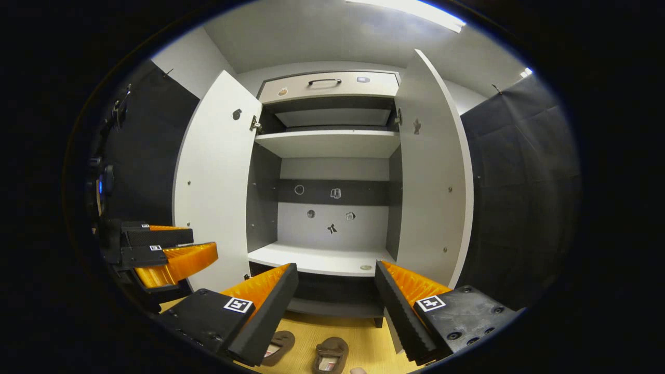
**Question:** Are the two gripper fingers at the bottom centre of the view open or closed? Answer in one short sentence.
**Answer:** The gripper is open.

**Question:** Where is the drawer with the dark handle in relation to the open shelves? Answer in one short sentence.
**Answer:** The drawer is above the open shelves.

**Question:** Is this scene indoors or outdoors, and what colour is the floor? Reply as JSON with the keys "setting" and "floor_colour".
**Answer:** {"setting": "indoors", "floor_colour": "yellow"}

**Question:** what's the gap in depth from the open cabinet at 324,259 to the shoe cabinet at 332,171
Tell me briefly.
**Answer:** by 20.9 cm

